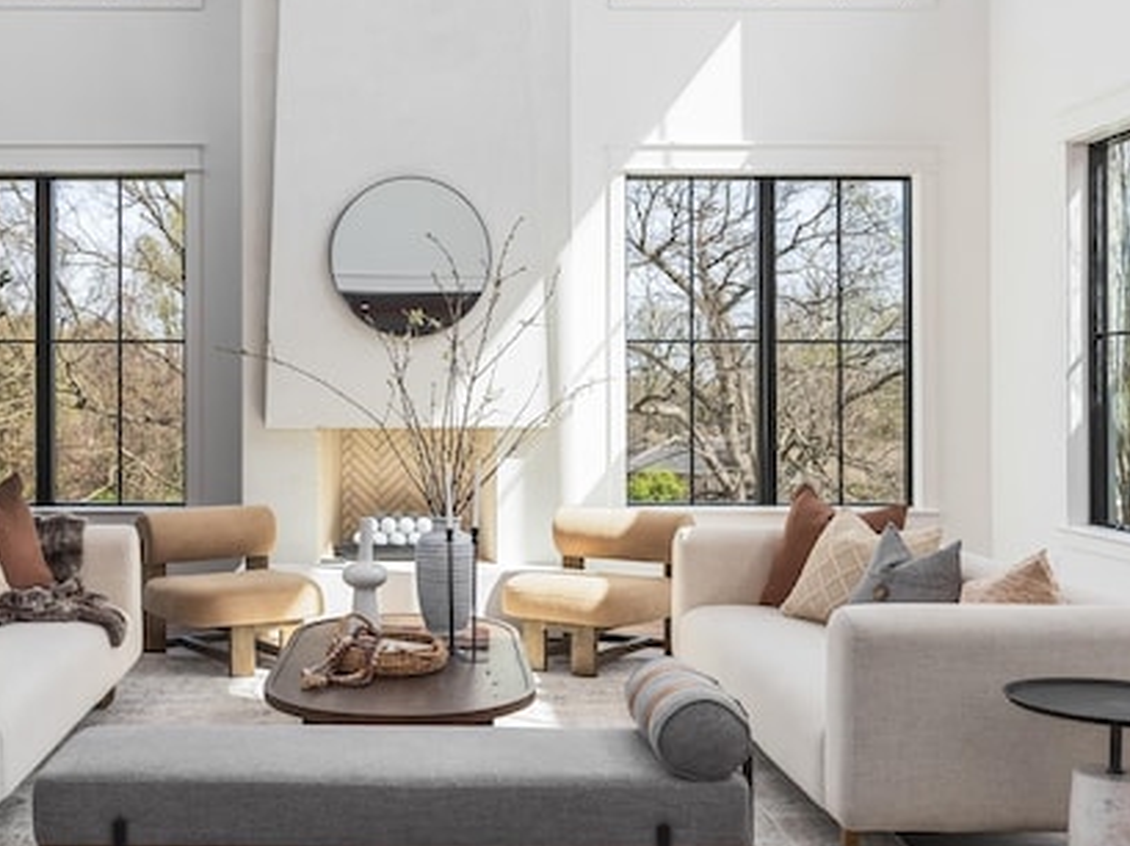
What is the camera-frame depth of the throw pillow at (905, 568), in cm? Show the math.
Opposite edges: (855, 586), (962, 585)
Real size across the line of sight ≈ 32.2 cm
Size in the image = √((962 - 855)² + (586 - 585)²) = 107 px
Focal length ≈ 1430 px
Distance from the camera = focal length × real size / size in the image = 1430 × 32.2 / 107 = 430.3 cm
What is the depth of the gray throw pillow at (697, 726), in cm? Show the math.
Opposite edges: (631, 717), (748, 717)
Real size across the line of sight ≈ 25.2 cm
Size in the image = 748 - 631 = 117 px
Distance from the camera = focal length × real size / size in the image = 1430 × 25.2 / 117 = 308.0 cm
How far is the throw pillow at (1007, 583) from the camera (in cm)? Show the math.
Opposite edges: (962, 588), (1060, 589)
Real size across the line of sight ≈ 27.0 cm
Size in the image = √((1060 - 962)² + (589 - 588)²) = 98 px
Distance from the camera = focal length × real size / size in the image = 1430 × 27.0 / 98 = 394.0 cm
